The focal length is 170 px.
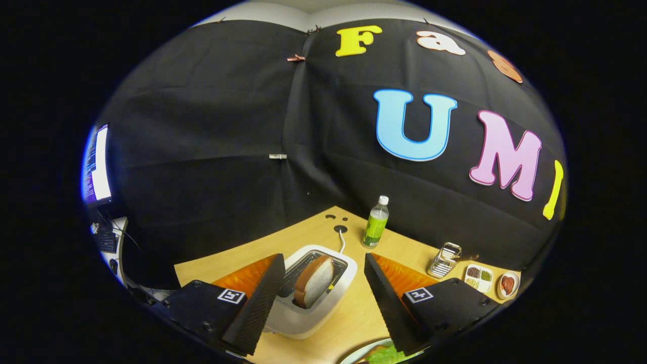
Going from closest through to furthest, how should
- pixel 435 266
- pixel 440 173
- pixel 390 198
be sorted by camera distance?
pixel 435 266 → pixel 440 173 → pixel 390 198

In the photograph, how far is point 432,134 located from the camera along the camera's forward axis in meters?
0.478

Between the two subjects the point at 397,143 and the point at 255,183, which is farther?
the point at 255,183

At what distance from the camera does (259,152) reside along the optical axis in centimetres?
78.3

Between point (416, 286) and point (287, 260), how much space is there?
0.239m

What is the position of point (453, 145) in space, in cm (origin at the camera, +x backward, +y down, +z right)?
(-43.6, -17.3, 43.7)

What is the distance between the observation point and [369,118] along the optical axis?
0.619 m

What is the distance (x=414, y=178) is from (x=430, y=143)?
0.162 m

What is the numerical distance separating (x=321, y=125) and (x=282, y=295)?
0.807 metres

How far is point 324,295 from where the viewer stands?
19.5cm

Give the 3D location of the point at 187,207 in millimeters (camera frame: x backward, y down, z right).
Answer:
(-564, 101, -659)

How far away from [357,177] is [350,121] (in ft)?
0.961

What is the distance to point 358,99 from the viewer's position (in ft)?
2.041

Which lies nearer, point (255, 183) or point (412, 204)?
point (412, 204)

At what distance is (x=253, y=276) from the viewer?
93 mm

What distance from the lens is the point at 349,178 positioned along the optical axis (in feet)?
2.479

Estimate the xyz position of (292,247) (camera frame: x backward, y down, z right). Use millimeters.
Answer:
(-483, 214, -113)

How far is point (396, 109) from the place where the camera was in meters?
0.535

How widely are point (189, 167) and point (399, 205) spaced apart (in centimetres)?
91.9

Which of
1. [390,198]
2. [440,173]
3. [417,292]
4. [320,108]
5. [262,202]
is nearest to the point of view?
[417,292]

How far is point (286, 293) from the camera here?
7.47 inches

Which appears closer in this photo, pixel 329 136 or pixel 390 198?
pixel 390 198

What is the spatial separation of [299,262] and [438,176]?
1.792 feet
